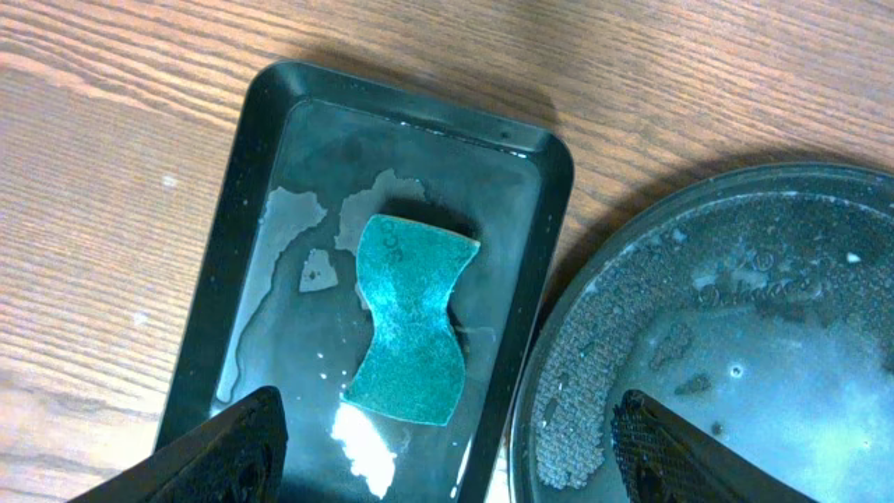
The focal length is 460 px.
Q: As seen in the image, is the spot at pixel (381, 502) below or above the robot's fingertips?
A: In the image, the spot at pixel (381, 502) is below the robot's fingertips.
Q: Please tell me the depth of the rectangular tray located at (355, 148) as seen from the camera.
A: About 29.0 cm from the camera.
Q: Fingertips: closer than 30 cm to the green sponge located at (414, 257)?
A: yes
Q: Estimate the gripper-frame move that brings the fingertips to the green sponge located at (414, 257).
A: The gripper should go 2.0 cm to the left, 4.5 cm down and 16.2 cm forward.
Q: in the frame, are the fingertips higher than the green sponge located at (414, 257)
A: No.
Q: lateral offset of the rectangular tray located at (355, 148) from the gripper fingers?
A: Should be 6.0 cm to the left.
